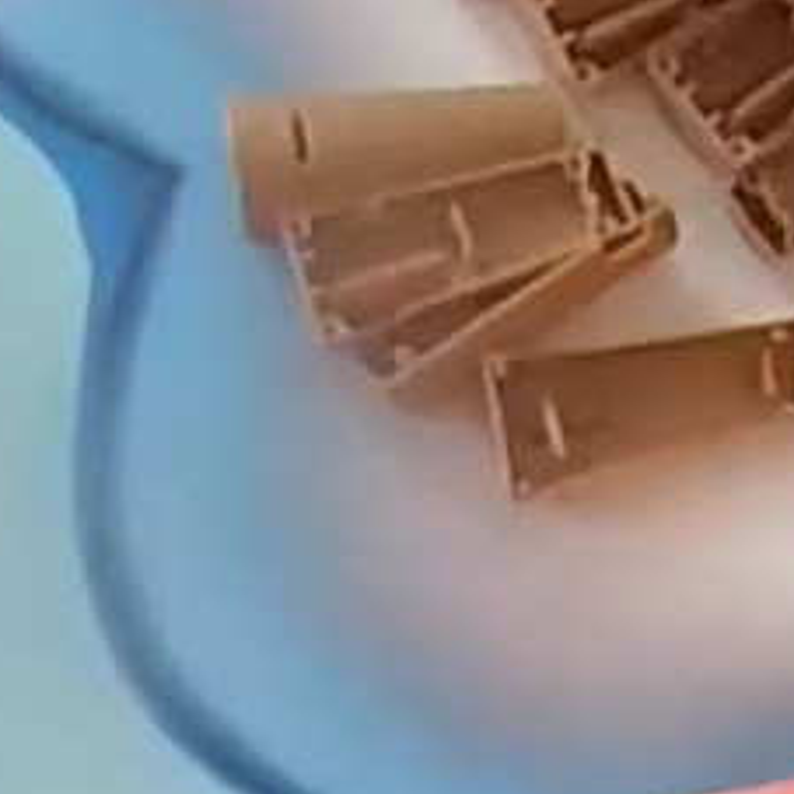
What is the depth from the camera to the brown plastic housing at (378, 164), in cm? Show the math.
Edges: (233, 175), (566, 102)
Actual size across the line of sight ≈ 5.1 cm
Apparent size = √((566 - 233)² + (175 - 102)²) = 341 px
Focal length ≈ 2020 px
Distance = focal length × actual size / apparent size = 2020 × 5.1 / 341 = 30.2 cm
